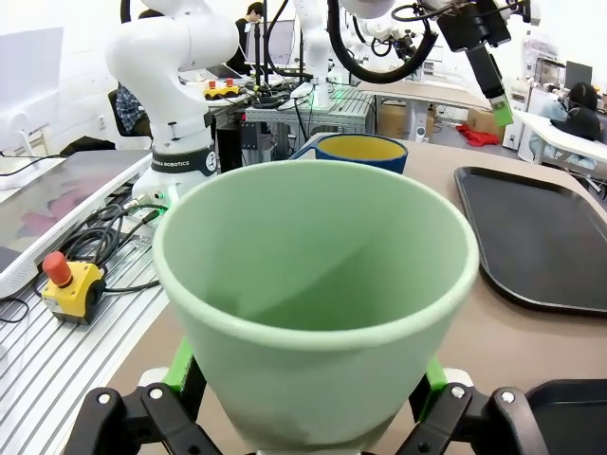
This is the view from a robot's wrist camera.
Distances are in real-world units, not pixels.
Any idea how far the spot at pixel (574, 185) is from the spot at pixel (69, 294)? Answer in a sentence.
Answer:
In the real scene, the spot at pixel (574, 185) and the spot at pixel (69, 294) are separated by 0.916m, point to point.
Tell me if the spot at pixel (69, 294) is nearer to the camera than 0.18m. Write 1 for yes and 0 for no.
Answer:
0
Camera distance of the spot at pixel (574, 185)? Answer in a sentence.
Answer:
In this image, the depth of the spot at pixel (574, 185) is roughly 0.542m.
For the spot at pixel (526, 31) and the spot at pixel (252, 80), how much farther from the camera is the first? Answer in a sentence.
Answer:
Relative to the spot at pixel (252, 80), the spot at pixel (526, 31) is further back by 1.227m.
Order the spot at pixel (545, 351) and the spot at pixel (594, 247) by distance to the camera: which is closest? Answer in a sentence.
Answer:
From the camera's viewpoint, the closer of the spot at pixel (545, 351) and the spot at pixel (594, 247) is the spot at pixel (545, 351).
